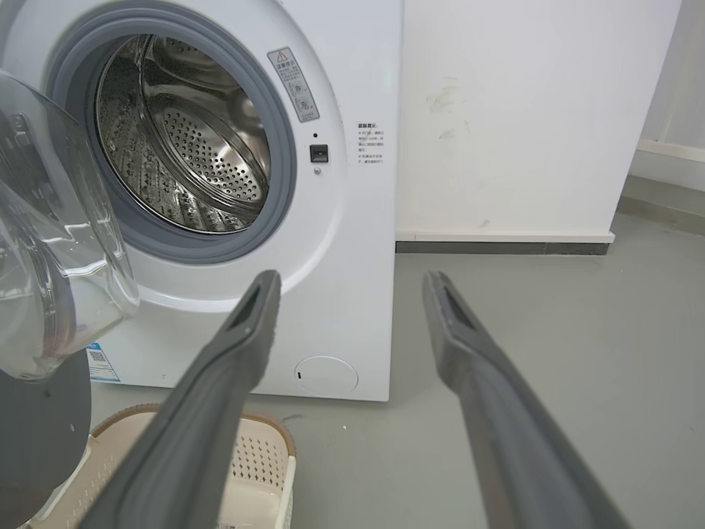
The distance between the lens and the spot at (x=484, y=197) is 1058 mm.
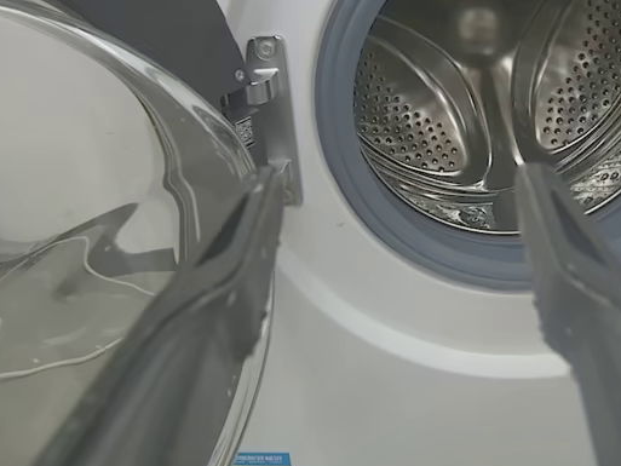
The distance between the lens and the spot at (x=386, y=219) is 507 mm.
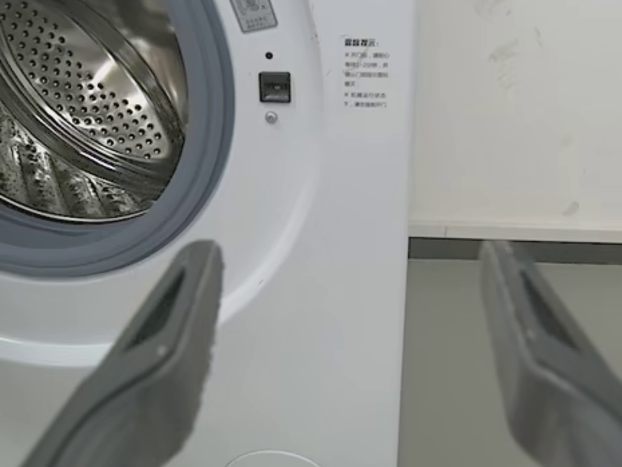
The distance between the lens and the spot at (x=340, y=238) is 497 mm.
